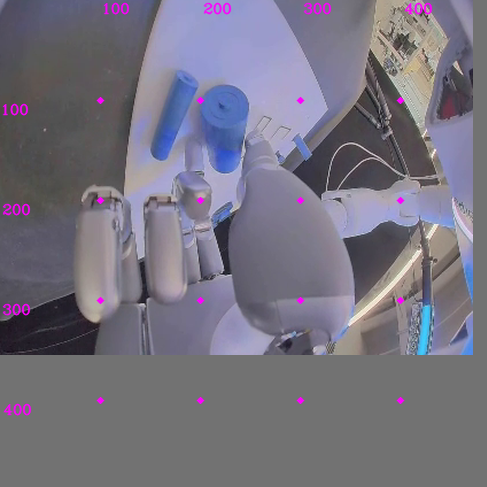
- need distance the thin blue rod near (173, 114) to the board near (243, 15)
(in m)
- roughly 0.063 meters
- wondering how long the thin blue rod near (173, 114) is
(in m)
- roughly 0.048 meters
